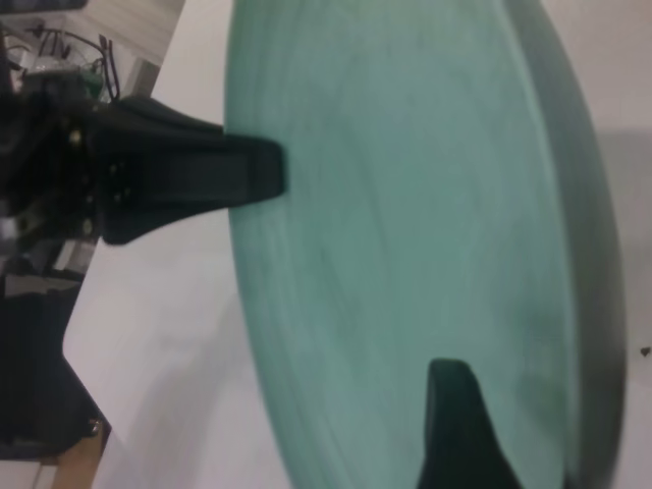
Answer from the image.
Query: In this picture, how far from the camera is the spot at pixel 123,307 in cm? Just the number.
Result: 68.1
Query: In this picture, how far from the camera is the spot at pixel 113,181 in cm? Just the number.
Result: 25.9
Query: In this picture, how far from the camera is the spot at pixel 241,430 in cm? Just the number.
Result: 46.8
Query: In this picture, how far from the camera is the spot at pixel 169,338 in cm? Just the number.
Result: 58.6
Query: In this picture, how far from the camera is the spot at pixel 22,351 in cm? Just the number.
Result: 131.0
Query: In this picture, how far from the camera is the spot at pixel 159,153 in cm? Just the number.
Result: 25.9
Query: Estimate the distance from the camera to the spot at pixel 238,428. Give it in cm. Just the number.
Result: 47.1
